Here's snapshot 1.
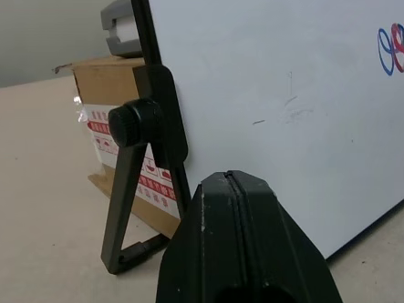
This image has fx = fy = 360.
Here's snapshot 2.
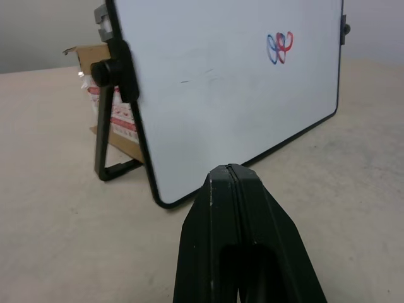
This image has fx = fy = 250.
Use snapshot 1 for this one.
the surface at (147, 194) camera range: 0.212 meters
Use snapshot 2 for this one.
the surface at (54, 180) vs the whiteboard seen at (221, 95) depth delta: 0.038 meters
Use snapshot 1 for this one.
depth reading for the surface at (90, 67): 0.207 meters
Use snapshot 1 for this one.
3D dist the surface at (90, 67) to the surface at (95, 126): 0.048 meters
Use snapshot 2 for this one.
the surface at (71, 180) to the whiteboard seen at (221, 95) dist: 0.158 meters
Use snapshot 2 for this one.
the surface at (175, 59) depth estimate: 0.161 meters
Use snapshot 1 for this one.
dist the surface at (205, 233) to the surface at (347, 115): 0.138 meters
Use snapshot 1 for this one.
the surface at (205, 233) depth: 0.066 meters
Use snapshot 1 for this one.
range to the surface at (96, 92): 0.217 meters
